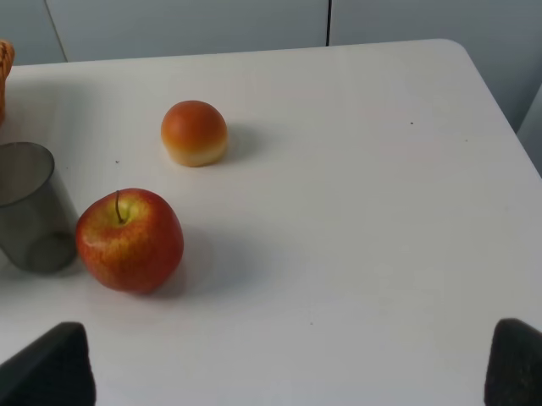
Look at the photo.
Along the camera's left-right direction, which way would the apple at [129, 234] have to move to get closer to the cup: right or left?

left

If something is placed just left of the cup in the picture, is it on the side of the cup that faces the apple?

no

